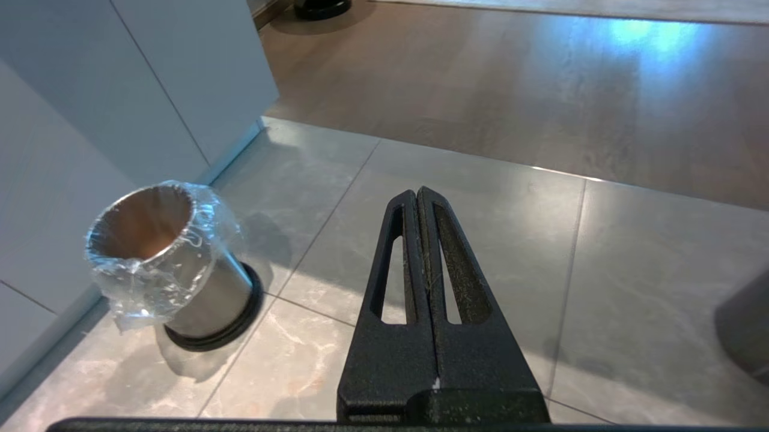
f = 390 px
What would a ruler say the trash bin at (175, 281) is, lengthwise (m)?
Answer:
Around 0.345 m long.
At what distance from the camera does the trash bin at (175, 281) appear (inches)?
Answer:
24.4 in from the camera.
